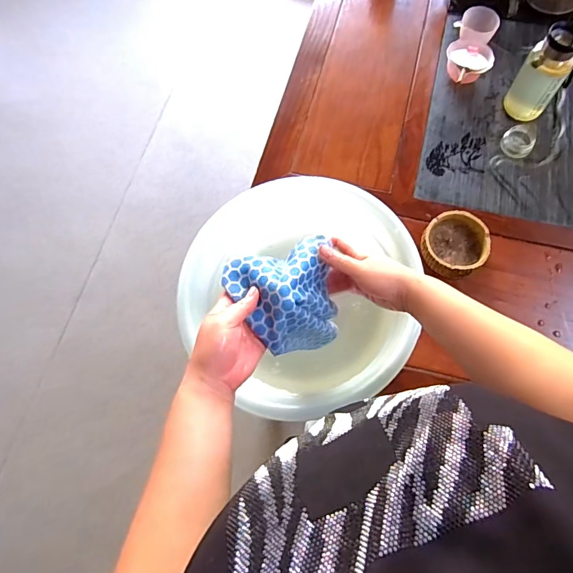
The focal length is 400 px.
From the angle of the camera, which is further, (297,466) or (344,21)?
(344,21)

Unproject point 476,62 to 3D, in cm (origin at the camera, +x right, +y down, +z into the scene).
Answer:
(40.7, -48.0, 76.7)

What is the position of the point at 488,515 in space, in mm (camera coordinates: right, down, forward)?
(112, 124, 224)

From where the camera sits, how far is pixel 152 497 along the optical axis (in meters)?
0.41

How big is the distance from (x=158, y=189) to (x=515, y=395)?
152.2 cm

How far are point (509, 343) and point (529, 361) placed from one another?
0.080 feet

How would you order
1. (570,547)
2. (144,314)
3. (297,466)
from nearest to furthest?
(570,547) → (297,466) → (144,314)

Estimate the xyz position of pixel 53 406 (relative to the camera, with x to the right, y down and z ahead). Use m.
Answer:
(-0.766, 0.386, 1.498)

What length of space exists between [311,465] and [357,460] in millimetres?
35

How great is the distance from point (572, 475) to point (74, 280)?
5.460 feet

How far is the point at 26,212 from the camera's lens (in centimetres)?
167.6

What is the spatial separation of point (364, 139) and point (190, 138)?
1097mm

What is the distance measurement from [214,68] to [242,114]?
0.28 m

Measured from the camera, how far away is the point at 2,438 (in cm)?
143.5

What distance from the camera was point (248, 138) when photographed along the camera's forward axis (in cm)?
167.1

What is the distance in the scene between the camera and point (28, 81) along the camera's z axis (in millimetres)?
1805

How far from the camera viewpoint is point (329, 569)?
0.800ft

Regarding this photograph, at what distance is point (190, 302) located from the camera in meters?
0.64

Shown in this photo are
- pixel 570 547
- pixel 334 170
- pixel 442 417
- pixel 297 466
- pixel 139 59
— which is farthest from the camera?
pixel 139 59

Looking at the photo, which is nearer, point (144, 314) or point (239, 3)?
point (144, 314)

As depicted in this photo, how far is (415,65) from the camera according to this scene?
855mm

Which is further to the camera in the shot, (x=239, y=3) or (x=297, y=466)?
(x=239, y=3)

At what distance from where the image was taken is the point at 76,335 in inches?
60.52
